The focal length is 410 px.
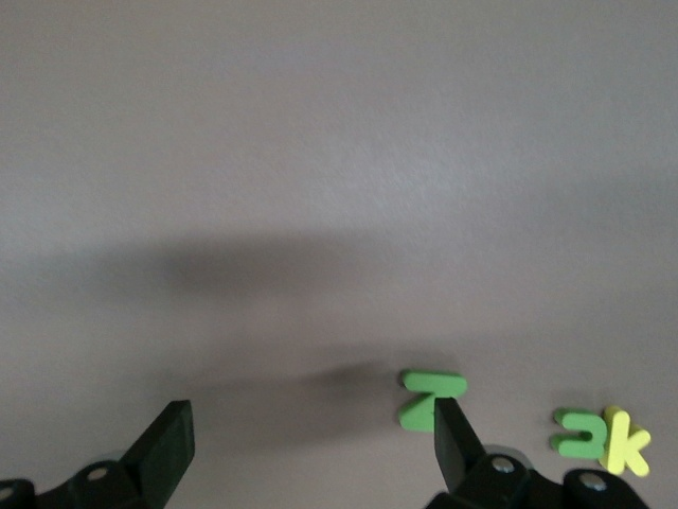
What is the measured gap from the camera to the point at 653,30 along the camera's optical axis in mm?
202

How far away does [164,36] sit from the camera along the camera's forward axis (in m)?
0.19

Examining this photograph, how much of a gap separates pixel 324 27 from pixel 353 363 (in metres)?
0.17

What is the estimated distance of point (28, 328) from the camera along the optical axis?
0.658ft

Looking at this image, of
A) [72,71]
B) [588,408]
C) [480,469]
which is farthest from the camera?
[588,408]

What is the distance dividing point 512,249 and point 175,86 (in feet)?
0.60

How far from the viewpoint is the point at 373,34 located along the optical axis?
0.20 metres

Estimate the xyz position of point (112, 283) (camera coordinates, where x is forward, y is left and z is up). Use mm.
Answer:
(201, 113, -14)

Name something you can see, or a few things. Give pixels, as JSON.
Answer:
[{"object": "green letter", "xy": [429, 396]}]

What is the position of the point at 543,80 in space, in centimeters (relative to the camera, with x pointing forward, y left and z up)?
(20.1, -10.1, 8.7)

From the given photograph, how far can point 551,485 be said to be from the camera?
0.10 metres

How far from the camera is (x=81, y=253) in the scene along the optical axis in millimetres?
199

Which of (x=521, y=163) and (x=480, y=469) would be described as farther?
(x=521, y=163)

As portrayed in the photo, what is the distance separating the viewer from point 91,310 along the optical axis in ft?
0.66

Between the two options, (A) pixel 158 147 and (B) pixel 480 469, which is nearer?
(B) pixel 480 469

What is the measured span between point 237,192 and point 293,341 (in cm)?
7.9

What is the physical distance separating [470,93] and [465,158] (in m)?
0.03

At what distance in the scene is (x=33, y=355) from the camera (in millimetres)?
202
